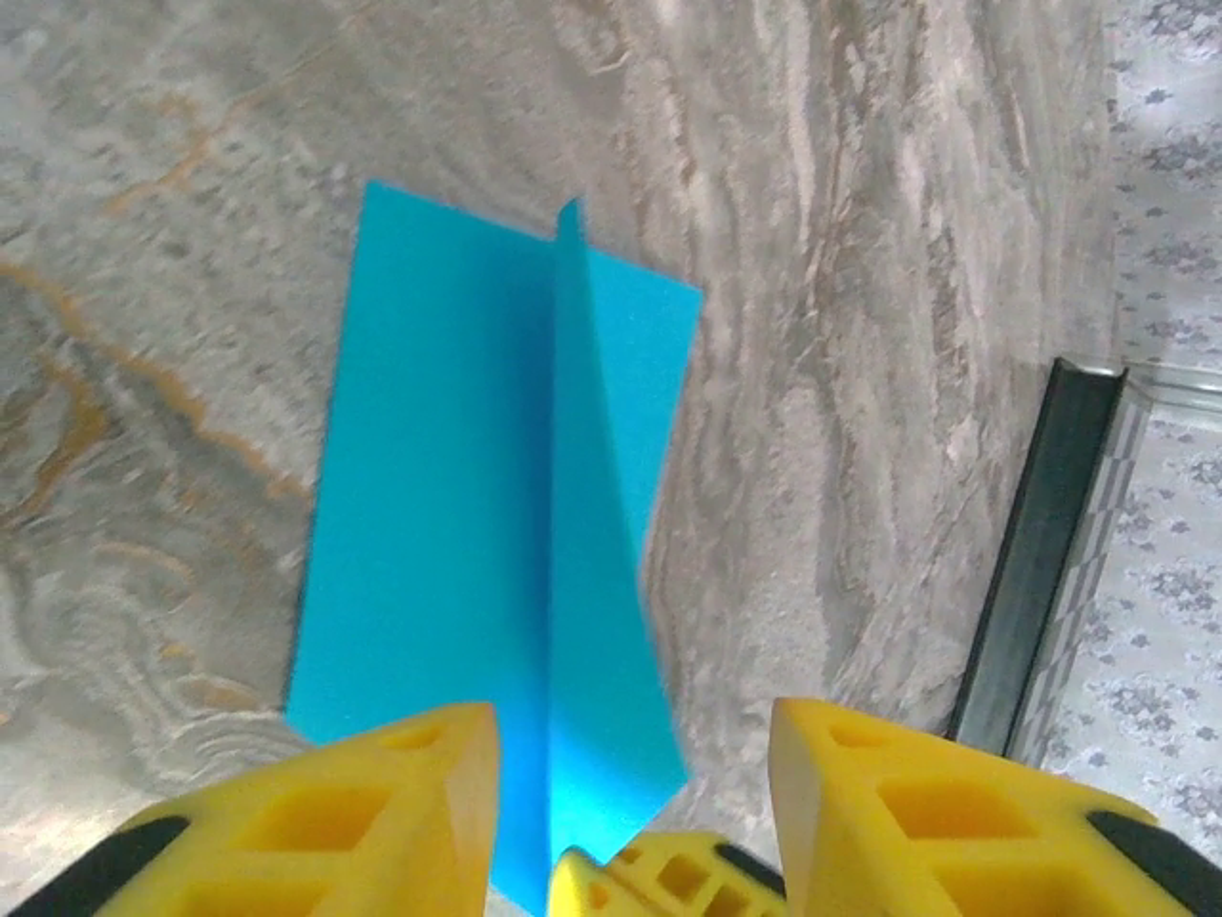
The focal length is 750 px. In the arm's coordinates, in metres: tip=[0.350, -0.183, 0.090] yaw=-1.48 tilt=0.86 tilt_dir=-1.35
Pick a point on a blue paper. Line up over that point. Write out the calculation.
Blue paper: pixel (440, 602)
Spot straight below the gripper: (331, 560)
Offset right in the picture ≈ 0.022 m
Offset up in the picture ≈ -0.019 m
Picture right, in the arm's axes = (cos(yaw), sin(yaw)) = (cos(-1.48), sin(-1.48)) = (0.091, -0.996)
Picture up, in the arm's axes = (-sin(yaw), cos(yaw)) = (0.996, 0.091)
Move = offset right * picture right + offset up * picture up = 0.022 * (0.091, -0.996) + (-0.019) * (0.996, 0.091) = (-0.017, -0.024) m
New position = tip + move = (0.350, -0.183) + (-0.017, -0.024) = (0.333, -0.207) m
Distance to move = sqrt((-0.017)^2 + (-0.024)^2) = 0.029 m
Lined up before the move (within 0.02 m)? 0.029 >= 0.02, so no
